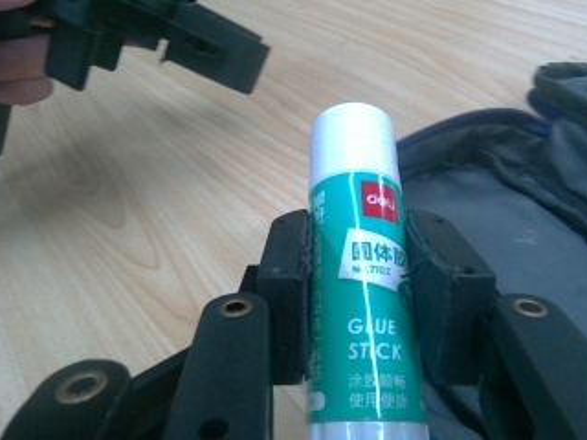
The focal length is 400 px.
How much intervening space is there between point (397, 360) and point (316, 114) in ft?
0.68

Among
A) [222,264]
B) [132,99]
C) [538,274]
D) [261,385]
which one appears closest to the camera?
[261,385]

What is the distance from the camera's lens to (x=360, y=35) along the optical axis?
1.028ft

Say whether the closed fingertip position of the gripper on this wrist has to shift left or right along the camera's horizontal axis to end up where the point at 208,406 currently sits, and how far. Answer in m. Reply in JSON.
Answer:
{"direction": "left", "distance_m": 0.028}

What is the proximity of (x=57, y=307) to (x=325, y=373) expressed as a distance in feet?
0.54

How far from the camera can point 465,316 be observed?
6.8 centimetres

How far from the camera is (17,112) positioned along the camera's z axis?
12.38 inches

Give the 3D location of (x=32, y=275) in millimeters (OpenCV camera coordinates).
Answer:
(-129, 28, 208)

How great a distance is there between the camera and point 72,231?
223mm

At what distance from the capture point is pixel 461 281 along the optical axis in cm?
6.5

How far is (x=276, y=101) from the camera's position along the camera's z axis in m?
0.27

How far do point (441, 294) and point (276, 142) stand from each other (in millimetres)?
189

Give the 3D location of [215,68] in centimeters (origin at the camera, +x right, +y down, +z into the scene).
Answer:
(-3.3, -6.4, 17.2)

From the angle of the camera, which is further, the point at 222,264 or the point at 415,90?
the point at 415,90

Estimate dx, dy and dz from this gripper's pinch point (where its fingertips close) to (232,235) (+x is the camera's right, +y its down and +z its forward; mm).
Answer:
(-48, 1, 92)

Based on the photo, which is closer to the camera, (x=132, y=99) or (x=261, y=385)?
(x=261, y=385)

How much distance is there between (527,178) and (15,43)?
9.29 inches

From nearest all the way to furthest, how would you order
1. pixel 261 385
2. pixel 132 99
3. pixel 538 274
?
1. pixel 261 385
2. pixel 538 274
3. pixel 132 99

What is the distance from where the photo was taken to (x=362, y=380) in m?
0.07

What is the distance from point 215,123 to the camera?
0.874ft

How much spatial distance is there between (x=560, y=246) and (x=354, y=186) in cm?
12.8

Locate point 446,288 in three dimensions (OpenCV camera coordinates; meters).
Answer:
(0.027, 0.012, 0.067)

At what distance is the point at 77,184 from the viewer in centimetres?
24.9

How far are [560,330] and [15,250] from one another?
0.813ft

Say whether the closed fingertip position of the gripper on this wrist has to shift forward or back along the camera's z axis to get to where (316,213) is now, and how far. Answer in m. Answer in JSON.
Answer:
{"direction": "back", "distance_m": 0.025}

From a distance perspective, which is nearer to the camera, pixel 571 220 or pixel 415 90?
pixel 571 220

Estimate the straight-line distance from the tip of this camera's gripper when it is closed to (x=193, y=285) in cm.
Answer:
10.2
